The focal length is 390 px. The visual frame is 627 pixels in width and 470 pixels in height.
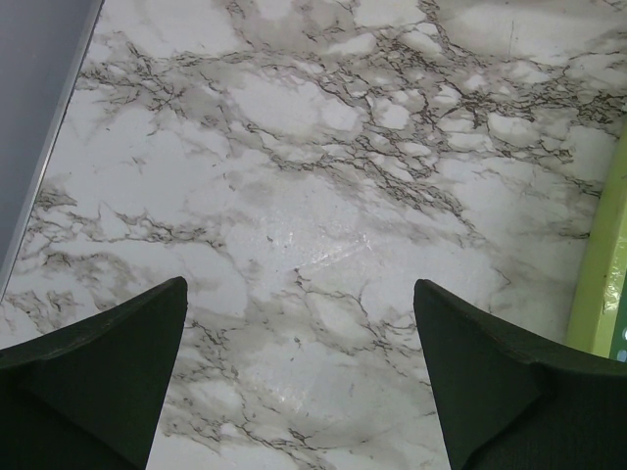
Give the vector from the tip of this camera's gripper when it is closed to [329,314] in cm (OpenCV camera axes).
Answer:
(1.7, 3.8, 14.4)

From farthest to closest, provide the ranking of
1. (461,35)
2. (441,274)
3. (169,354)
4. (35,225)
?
(35,225), (461,35), (441,274), (169,354)

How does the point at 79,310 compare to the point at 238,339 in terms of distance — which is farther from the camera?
the point at 79,310

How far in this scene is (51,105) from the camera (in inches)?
14.17

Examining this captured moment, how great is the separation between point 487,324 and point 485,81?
10.59 inches

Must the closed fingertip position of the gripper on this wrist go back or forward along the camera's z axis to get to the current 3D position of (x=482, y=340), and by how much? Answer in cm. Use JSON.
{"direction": "back", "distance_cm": 6.0}

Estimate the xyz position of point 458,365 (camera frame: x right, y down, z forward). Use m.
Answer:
(0.038, 0.034, 0.103)

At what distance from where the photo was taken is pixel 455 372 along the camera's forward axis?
0.347 feet

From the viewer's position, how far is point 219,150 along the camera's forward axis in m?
0.324

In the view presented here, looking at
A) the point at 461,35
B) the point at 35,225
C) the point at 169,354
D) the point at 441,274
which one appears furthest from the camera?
the point at 35,225

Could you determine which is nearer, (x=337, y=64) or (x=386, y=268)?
(x=386, y=268)

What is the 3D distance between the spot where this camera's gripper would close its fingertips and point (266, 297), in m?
0.158

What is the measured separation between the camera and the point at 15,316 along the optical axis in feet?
1.075

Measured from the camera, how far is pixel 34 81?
35.4cm

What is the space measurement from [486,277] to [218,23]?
1.030 feet

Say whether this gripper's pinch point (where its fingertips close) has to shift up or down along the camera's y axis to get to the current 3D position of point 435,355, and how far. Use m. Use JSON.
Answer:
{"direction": "down", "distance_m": 0.018}

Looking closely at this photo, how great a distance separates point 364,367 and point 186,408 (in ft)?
0.469

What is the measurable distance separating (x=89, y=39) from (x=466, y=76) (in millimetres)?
345

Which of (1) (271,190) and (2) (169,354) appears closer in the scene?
(2) (169,354)

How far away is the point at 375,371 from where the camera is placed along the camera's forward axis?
283 mm

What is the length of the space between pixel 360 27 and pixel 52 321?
1.185ft

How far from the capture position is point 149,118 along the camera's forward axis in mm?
337

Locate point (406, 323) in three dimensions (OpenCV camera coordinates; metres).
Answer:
(0.066, 0.062, 0.285)

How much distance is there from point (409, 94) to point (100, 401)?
297mm

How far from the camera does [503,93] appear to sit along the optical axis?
11.78 inches

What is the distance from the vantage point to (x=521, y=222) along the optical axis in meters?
0.284

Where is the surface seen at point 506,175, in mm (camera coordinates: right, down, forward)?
(145, -49, 290)
